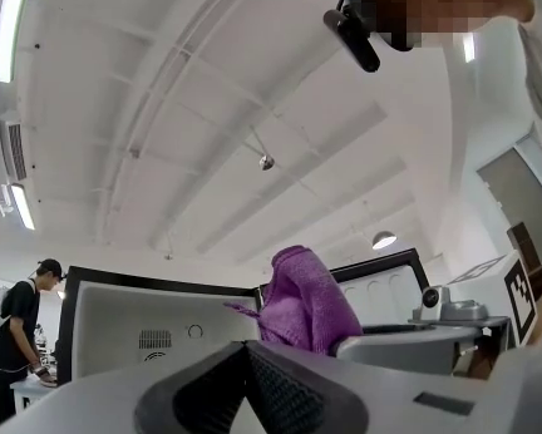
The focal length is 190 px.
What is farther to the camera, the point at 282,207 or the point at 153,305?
the point at 282,207

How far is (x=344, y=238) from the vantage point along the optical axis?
5.253 m

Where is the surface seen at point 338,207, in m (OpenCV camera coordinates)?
(1.555, -0.235, 4.380)

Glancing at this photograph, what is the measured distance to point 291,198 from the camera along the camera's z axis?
3.967m

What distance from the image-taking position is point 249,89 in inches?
88.77

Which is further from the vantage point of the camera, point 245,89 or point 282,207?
point 282,207

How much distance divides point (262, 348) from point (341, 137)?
140.79 inches

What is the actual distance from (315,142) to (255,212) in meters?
1.822

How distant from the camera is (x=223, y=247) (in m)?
4.821

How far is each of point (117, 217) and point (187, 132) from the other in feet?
7.927

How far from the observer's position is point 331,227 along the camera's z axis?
15.892 feet

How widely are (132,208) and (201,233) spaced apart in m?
1.683

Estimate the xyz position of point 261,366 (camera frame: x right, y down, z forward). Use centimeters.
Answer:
(-0.3, 7.7, 8.0)

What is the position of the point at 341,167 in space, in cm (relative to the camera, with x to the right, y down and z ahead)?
(135.6, -95.8, 358.9)

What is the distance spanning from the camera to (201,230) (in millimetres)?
4227

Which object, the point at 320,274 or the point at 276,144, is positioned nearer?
the point at 320,274

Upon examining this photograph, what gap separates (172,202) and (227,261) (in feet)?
8.696

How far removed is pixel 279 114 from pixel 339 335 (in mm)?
2917

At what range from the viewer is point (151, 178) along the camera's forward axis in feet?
9.231

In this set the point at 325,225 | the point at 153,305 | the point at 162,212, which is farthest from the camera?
the point at 325,225

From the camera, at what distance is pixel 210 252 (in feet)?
15.997

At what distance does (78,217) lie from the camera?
2719mm

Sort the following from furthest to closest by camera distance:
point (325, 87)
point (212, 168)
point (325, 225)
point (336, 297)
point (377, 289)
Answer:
point (325, 225) → point (212, 168) → point (325, 87) → point (377, 289) → point (336, 297)
